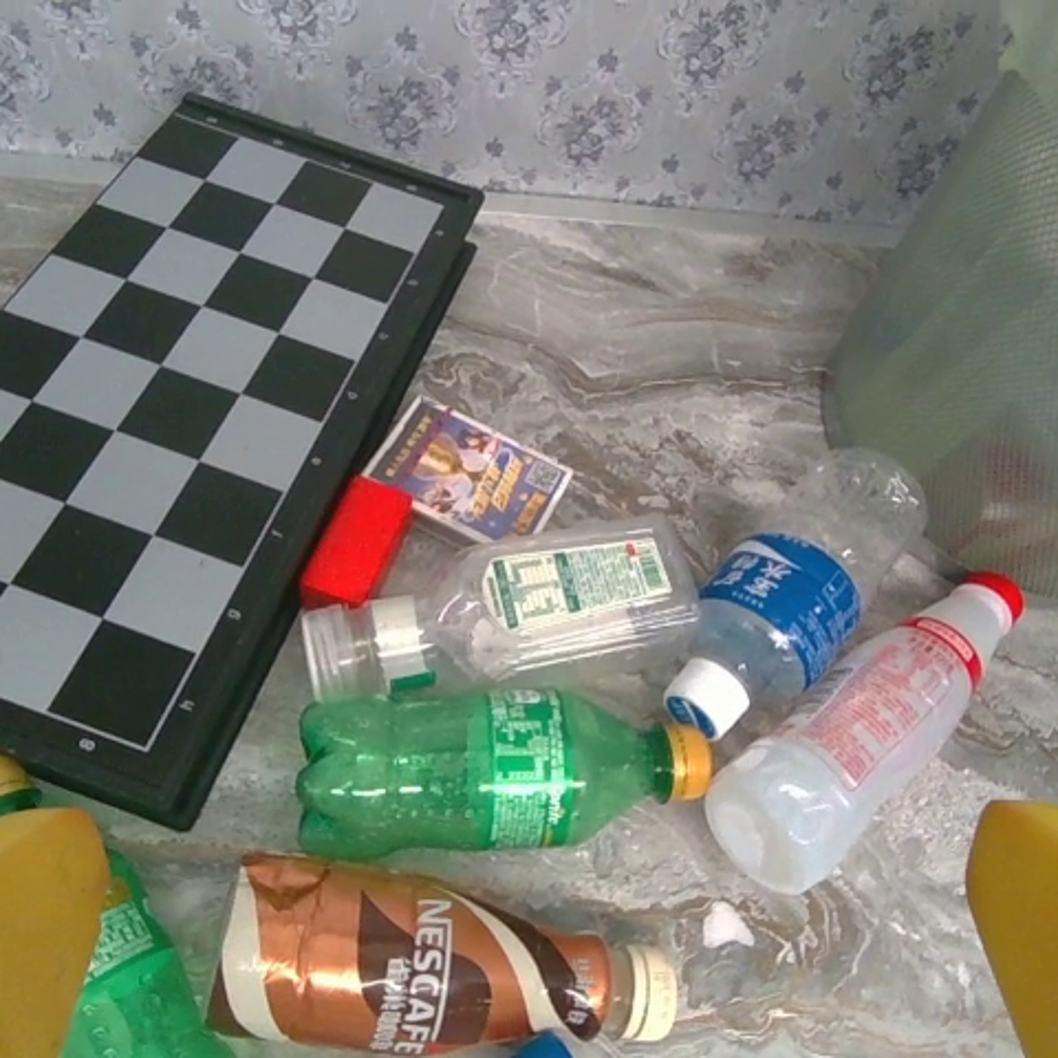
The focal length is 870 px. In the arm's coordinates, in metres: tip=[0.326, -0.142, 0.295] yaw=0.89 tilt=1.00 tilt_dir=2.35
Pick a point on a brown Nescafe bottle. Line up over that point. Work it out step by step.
Brown Nescafe bottle: at (340, 953)
Spot straight below the gripper: (410, 986)
Offset right in the picture ≈ -0.024 m
Offset up in the picture ≈ 0.009 m
Picture right, in the arm's axes = (cos(yaw), sin(yaw)) = (cos(0.89), sin(0.89)) = (0.629, 0.777)
Picture up, in the arm's axes = (-sin(yaw), cos(yaw)) = (-0.777, 0.629)
Move = offset right × picture right + offset up × picture up = -0.024 × (0.629, 0.777) + 0.009 × (-0.777, 0.629) = (-0.022, -0.013) m
Goal = tip + move = (0.326, -0.142) + (-0.022, -0.013) = (0.304, -0.155) m
Length of the move = √((-0.022)² + (-0.013)²) = 0.026 m
Lined up before moving (within 0.02 m)? 0.026 ≥ 0.02, so no
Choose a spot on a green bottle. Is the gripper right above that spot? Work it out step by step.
Green bottle: at (492, 770)
Spot straight below the gripper: (410, 986)
Offset right in the picture ≈ 0.024 m
Offset up in the picture ≈ 0.070 m
Picture right, in the arm's axes = (cos(yaw), sin(yaw)) = (cos(0.89), sin(0.89)) = (0.629, 0.777)
Picture up, in the arm's axes = (-sin(yaw), cos(yaw)) = (-0.777, 0.629)
Move = offset right × picture right + offset up × picture up = 0.024 × (0.629, 0.777) + 0.070 × (-0.777, 0.629) = (-0.039, 0.063) m
Goal = tip + move = (0.326, -0.142) + (-0.039, 0.063) = (0.287, -0.079) m
Length of the move = √((-0.039)² + 0.063²) = 0.074 m
Lined up (within 0.02 m)? 0.074 ≥ 0.02, so no
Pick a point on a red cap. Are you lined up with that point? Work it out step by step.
Red cap: at (1001, 585)
Spot straight below the gripper: (410, 986)
Offset right in the picture ≈ 0.279 m
Offset up in the picture ≈ 0.183 m
Picture right, in the arm's axes = (cos(yaw), sin(yaw)) = (cos(0.89), sin(0.89)) = (0.629, 0.777)
Picture up, in the arm's axes = (-sin(yaw), cos(yaw)) = (-0.777, 0.629)
Move = offset right × picture right + offset up × picture up = 0.279 × (0.629, 0.777) + 0.183 × (-0.777, 0.629) = (0.033, 0.332) m
Goal = tip + move = (0.326, -0.142) + (0.033, 0.332) = (0.359, 0.190) m
Length of the move = √(0.033² + 0.332²) = 0.334 m
Lined up (within 0.02 m)? 0.334 ≥ 0.02, so no
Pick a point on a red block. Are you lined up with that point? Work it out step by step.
Red block: at (344, 571)
Spot straight below the gripper: (410, 986)
Offset right in the picture ≈ -0.039 m
Offset up in the picture ≈ 0.160 m
Picture right, in the arm's axes = (cos(yaw), sin(yaw)) = (cos(0.89), sin(0.89)) = (0.629, 0.777)
Picture up, in the arm's axes = (-sin(yaw), cos(yaw)) = (-0.777, 0.629)
Move = offset right × picture right + offset up × picture up = -0.039 × (0.629, 0.777) + 0.160 × (-0.777, 0.629) = (-0.149, 0.070) m
Goal = tip + move = (0.326, -0.142) + (-0.149, 0.070) = (0.177, -0.072) m
Length of the move = √((-0.149)² + 0.070²) = 0.165 m
Lined up (within 0.02 m)? 0.165 ≥ 0.02, so no
